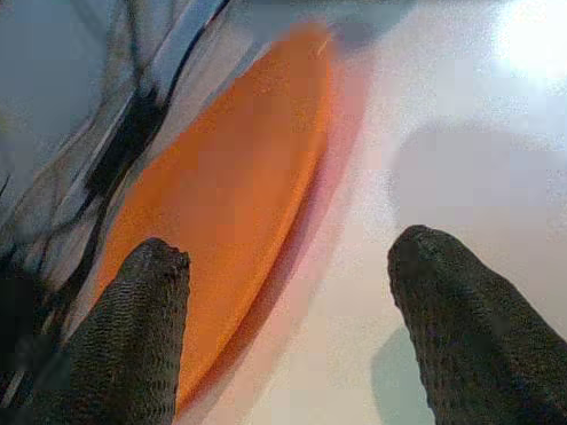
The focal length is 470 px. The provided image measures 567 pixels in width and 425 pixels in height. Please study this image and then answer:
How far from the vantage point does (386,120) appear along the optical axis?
0.184m

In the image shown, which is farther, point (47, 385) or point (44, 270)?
point (44, 270)

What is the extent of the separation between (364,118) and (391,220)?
57 mm

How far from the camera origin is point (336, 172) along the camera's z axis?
191 millimetres

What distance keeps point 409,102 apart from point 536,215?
2.92 inches

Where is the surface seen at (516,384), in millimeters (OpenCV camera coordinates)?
(30, 22, 61)

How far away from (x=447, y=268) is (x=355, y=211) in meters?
0.090

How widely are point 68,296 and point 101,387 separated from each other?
1.393ft

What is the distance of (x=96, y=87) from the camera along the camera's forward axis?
0.537 metres

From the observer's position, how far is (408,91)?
183 mm

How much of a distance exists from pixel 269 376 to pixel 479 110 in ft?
0.370

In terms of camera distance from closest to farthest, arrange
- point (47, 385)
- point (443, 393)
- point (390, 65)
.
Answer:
point (47, 385)
point (443, 393)
point (390, 65)

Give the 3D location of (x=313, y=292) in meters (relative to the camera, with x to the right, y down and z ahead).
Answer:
(0.010, 0.029, 0.167)

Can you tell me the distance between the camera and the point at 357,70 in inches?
8.66

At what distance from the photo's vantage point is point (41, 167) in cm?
55.4

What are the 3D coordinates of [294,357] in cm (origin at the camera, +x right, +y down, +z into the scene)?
(0.4, 5.0, 15.9)

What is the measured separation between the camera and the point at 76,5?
1.617ft

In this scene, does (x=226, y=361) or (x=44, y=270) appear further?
(x=44, y=270)

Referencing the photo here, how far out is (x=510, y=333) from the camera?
0.218 ft

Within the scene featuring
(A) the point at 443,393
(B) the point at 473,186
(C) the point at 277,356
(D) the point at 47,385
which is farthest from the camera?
(C) the point at 277,356

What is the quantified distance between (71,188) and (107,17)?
0.209m

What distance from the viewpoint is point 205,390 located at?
0.187 meters

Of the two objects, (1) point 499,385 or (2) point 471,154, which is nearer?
(1) point 499,385
